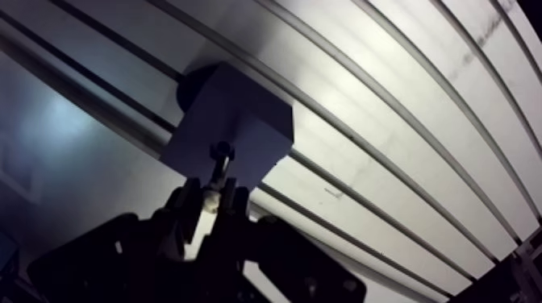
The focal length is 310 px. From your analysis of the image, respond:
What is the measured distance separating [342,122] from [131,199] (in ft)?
0.794

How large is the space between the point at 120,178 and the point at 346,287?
28.9cm

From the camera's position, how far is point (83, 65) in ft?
0.860

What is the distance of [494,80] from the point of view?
0.243m

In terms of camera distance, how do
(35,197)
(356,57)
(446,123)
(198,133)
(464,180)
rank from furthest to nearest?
(35,197), (464,180), (446,123), (356,57), (198,133)

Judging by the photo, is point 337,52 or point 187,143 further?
point 337,52

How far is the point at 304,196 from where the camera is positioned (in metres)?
0.322

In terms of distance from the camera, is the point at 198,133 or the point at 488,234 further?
the point at 488,234

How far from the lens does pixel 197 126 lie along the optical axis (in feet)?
0.691

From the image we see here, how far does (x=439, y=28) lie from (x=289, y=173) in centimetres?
20.4

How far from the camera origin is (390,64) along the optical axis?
0.812 ft

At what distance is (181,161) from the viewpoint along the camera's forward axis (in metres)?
0.226

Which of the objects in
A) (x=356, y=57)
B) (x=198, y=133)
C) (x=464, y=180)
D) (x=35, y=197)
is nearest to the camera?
(x=198, y=133)

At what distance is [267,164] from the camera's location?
0.734 feet

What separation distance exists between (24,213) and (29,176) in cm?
8.7

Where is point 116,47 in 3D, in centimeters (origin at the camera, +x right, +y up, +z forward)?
(-14.1, 10.5, 24.9)

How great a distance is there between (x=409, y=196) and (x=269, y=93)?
0.630 ft

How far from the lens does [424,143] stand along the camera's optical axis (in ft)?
0.930

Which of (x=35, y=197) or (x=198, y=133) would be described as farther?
(x=35, y=197)

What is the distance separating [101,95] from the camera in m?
0.277

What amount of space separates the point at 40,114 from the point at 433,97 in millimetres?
411

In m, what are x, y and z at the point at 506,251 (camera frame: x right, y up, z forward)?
(0.377, -0.144, 0.363)

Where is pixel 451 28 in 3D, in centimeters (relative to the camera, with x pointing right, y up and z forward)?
(16.5, 11.8, 22.3)
